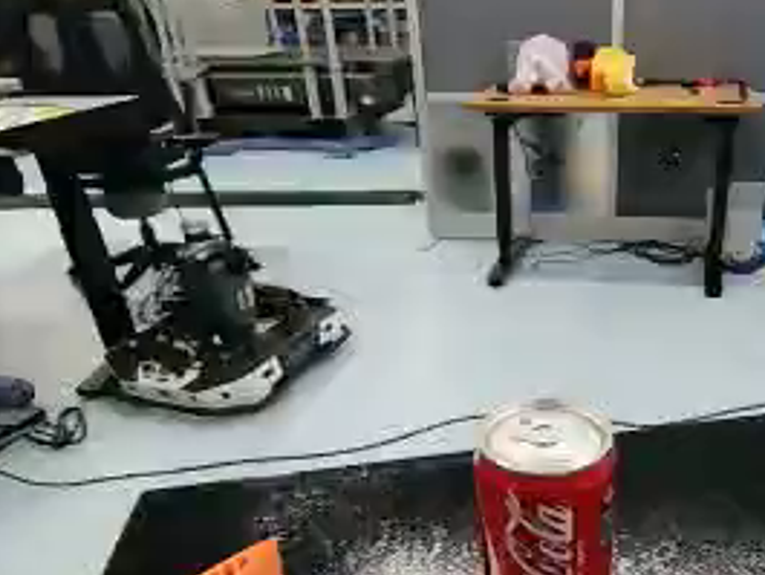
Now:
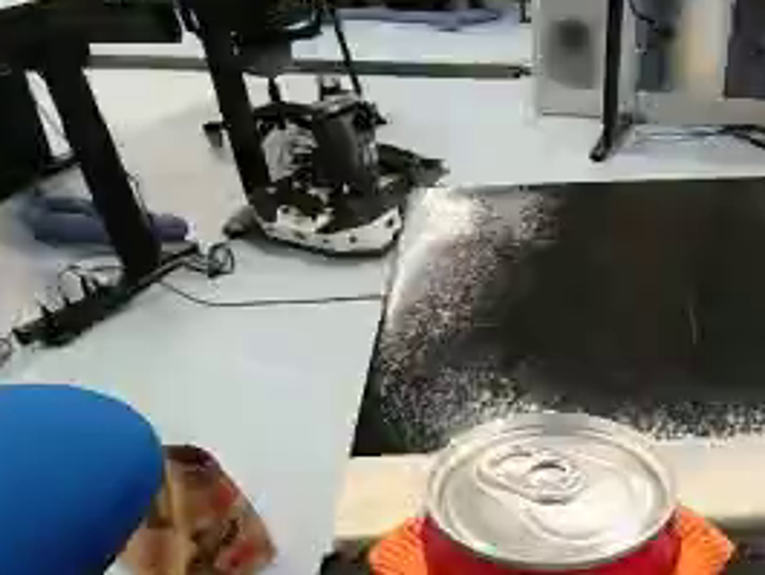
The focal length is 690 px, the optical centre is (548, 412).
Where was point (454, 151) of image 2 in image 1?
[341, 285]
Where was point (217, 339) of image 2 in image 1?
[55, 530]
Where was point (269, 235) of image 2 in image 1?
[130, 394]
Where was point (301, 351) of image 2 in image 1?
hidden
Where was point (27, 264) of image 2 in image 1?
out of view
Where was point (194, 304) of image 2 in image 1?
[28, 487]
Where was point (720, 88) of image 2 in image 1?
[611, 207]
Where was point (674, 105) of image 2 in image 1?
[568, 225]
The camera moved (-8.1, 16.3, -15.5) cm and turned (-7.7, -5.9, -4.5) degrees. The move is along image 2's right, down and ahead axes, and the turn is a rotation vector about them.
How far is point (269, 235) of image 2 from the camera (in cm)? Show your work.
Same point in image 1: (130, 394)
Lens distortion: small
Without the rotation = (130, 394) rotated by (7.7, 5.9, 4.5) degrees = (222, 275)
Parallax in x = 222 - 269 = -47 px
Pixels from centre = 222 - 548 = -326 px
Depth = (focal length * move right - pixels from centre * move ahead) / parallax = (690 * (-8.1) - (-326) * (-15.5)) / (-47) = (-5589 - 5053) / (-47) = -10642 / (-47) = 226.4 cm
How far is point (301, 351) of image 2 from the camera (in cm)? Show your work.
Same point in image 1: hidden, so can't triangulate
Estimated depth ~ 179.1 cm
